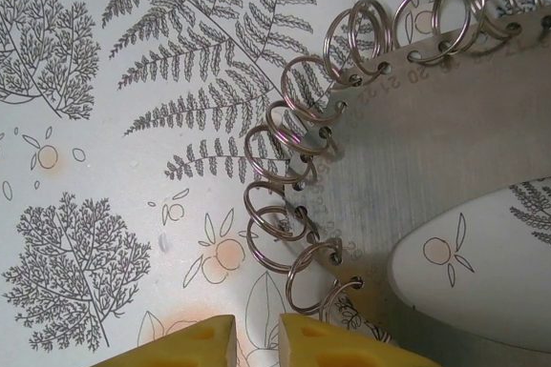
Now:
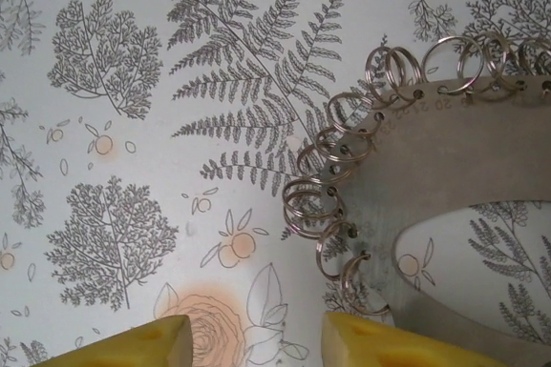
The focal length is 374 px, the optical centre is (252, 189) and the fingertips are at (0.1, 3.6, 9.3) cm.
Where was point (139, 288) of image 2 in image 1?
[117, 321]
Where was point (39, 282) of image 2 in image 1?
[3, 329]
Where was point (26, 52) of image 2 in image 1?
out of view
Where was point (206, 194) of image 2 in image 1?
[176, 199]
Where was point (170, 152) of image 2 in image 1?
[126, 154]
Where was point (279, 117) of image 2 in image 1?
[250, 90]
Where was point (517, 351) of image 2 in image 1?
out of view
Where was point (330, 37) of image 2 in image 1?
out of view
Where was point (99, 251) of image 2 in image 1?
[64, 283]
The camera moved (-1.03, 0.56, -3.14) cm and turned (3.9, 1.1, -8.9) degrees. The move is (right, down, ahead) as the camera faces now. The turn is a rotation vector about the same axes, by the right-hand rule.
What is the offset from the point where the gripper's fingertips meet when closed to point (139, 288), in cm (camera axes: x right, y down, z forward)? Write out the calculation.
In image 1: (117, 321)
Lens distortion: small
With the camera's turn undone = (117, 321) rotated by (-3.9, -1.1, 8.9) degrees = (84, 327)
Shift in x = 84 - 139 = -55 px
Pixels from centre = 84 - 252 = -168 px
Depth = (focal length * move right - pixels from centre * move ahead) / shift = (374 * (-1.03) - (-168) * (-3.14)) / (-55) = (-385.22 - 527.52) / (-55) = -912.74 / (-55) = 16.6 cm
Right of the camera = (x - centre x) * depth / focal length = (139 - 252) * 16.6 / 374 = -5.0 cm
Down from the camera = (y - centre y) * depth / focal length = (288 - 189) * 16.6 / 374 = 4.4 cm
From the fingertips = (right, down, depth) - fingertips = (-5.0, 4.4, 16.6) - (0.1, 3.6, 9.3) = (-5.1, 0.8, 7.3) cm
Between the fingers? no
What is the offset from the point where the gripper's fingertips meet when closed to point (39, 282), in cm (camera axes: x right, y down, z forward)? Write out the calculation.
In image 1: (3, 329)
Lens distortion: small
With the camera's turn undone = (3, 329) rotated by (-3.9, -1.1, 8.9) degrees = (-35, 318)
Shift in x = -35 - 39 = -74 px
Pixels from centre = -35 - 252 = -287 px
Depth = (focal length * move right - pixels from centre * move ahead) / shift = (374 * (-1.03) - (-287) * (-3.14)) / (-74) = (-385.22 - 901.18) / (-74) = -1286.4 / (-74) = 17.4 cm
Right of the camera = (x - centre x) * depth / focal length = (39 - 252) * 17.4 / 374 = -9.9 cm
Down from the camera = (y - centre y) * depth / focal length = (282 - 189) * 17.4 / 374 = 4.3 cm
From the fingertips = (right, down, depth) - fingertips = (-9.9, 4.3, 17.4) - (0.1, 3.6, 9.3) = (-10.0, 0.7, 8.1) cm
Between the fingers? no
